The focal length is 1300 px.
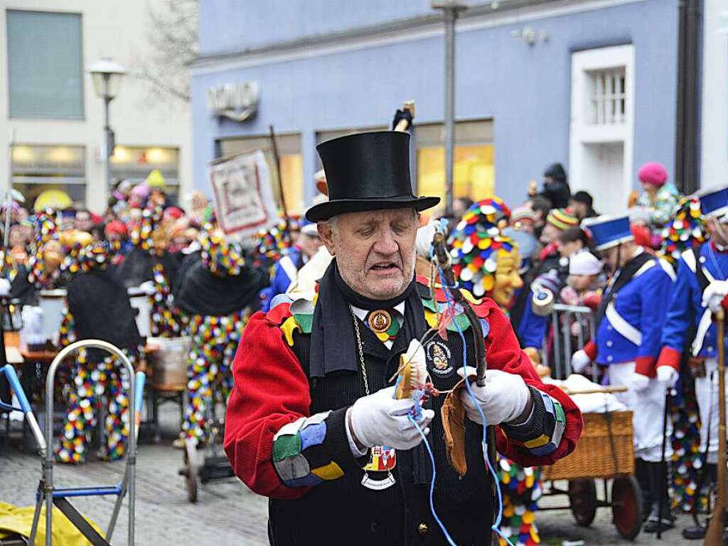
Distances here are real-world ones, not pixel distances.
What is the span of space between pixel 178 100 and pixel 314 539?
3364cm

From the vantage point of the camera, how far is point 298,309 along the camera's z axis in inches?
146

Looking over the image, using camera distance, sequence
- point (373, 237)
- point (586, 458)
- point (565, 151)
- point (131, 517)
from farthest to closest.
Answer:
1. point (565, 151)
2. point (586, 458)
3. point (131, 517)
4. point (373, 237)

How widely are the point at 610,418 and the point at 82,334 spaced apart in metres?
4.90

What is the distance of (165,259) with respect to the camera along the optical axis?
1283 cm

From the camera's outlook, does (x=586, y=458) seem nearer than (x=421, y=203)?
No

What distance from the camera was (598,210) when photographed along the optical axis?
14.9m

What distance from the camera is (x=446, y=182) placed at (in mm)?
12109

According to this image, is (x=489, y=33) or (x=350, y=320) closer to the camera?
(x=350, y=320)

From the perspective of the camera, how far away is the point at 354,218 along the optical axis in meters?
3.62

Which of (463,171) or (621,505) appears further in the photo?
(463,171)

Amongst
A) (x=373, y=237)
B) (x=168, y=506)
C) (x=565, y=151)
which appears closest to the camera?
(x=373, y=237)

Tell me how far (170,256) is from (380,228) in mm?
9778

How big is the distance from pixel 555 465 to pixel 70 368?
17.8 ft

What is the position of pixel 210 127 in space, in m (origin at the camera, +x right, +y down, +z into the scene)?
(-2.85, -2.70, 24.12)

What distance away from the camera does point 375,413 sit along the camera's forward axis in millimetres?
3146

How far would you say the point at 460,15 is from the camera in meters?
16.7

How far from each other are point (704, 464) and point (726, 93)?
5863mm

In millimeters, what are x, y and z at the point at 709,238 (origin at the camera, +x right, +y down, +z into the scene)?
(2123, -210, 7980)

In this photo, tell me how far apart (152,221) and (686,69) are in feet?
18.4

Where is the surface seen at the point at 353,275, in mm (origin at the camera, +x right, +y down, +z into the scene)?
(-29, 6, 3650)

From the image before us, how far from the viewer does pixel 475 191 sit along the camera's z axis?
17.1 m

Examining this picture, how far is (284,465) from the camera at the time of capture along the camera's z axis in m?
3.33
